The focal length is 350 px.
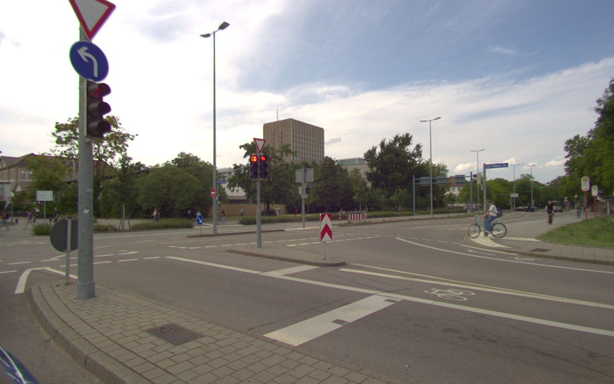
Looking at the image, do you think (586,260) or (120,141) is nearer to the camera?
(586,260)

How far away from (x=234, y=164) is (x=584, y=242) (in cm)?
4319

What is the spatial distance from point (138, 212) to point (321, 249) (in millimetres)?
40719

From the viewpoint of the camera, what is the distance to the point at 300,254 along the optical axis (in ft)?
35.5

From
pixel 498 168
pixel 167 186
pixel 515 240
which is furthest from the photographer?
pixel 167 186

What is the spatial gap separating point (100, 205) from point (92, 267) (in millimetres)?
48123

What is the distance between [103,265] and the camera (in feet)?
29.3

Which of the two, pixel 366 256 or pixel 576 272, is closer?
pixel 576 272

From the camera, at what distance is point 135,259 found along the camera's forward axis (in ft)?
33.6

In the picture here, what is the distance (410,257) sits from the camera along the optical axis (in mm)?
11231

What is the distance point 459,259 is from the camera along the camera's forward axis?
36.9ft

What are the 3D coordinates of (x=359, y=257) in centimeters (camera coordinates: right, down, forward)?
(168, 204, 1127)

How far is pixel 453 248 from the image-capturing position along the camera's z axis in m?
14.0

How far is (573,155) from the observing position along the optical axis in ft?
201

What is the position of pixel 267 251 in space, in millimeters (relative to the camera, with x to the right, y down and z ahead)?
(-1254, 1852, 11027)

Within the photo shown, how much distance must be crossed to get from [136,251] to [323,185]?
55197 mm

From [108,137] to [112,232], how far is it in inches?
1255

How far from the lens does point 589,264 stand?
10.7 metres

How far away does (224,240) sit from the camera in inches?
705

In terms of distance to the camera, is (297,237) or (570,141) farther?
(570,141)

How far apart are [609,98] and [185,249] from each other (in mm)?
27381

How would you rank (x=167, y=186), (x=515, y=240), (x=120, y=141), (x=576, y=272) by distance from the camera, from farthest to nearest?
(x=120, y=141)
(x=167, y=186)
(x=515, y=240)
(x=576, y=272)

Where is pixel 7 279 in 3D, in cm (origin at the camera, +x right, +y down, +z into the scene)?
(-635, 181, 712)
